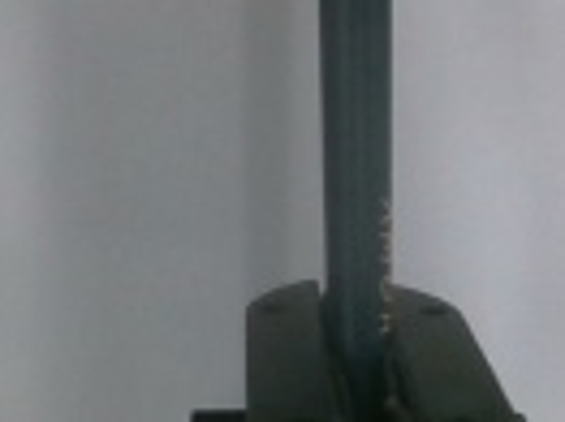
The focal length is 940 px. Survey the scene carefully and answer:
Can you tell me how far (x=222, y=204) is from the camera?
0.161m

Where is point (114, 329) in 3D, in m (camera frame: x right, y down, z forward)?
(-0.029, 0.021, 0.160)

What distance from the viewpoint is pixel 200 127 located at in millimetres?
163

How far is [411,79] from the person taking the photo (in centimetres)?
16.0

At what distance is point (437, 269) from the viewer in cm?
15.4

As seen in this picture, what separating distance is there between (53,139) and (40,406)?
47 mm

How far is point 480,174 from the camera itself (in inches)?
6.13

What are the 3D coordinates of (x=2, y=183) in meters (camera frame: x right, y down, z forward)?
(-0.050, -0.005, 0.167)

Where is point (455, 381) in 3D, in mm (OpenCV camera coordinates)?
(16, 16, 87)

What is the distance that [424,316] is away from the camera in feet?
0.340

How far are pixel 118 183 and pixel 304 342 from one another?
0.256ft

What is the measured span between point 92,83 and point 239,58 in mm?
26

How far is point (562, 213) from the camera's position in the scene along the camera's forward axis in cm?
15.3

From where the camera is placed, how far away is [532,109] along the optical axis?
156mm

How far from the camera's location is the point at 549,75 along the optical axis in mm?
157
